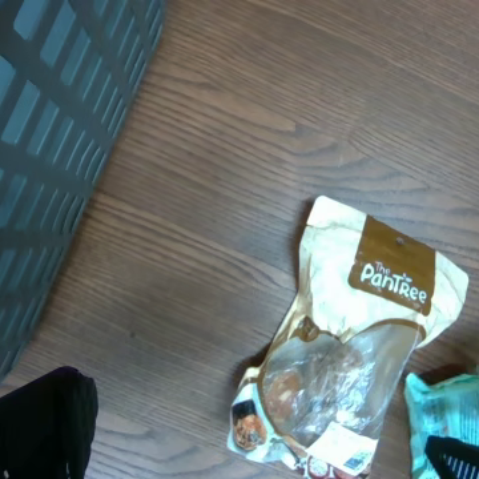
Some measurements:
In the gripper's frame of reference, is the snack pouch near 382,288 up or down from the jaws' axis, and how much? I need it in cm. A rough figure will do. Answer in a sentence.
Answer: In the gripper's own frame, the vertical correction needed to align with the snack pouch near 382,288 is 11 centimetres down.
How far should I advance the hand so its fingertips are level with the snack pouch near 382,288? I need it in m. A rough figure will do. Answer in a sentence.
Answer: The forward offset of the snack pouch near 382,288 from the gripper's fingertips along the approach axis is 0.21 metres.
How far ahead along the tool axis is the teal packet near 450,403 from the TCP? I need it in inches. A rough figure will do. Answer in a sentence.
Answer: Depth-wise, along the approach, the teal packet near 450,403 lies in front of the fingers by 7 inches.
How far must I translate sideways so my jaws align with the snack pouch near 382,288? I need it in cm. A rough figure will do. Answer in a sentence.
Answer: The sideways correction needed to align the end effector with the snack pouch near 382,288 is 7 centimetres to the right.
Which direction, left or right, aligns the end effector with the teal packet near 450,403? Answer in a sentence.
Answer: Compared with the jaws, the teal packet near 450,403 is off to the right.
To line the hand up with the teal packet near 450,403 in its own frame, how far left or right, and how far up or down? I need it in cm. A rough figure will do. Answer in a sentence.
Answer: The alignment correction needed for the teal packet near 450,403 in gripper coordinates is 13 centimetres to the right and 20 centimetres down.
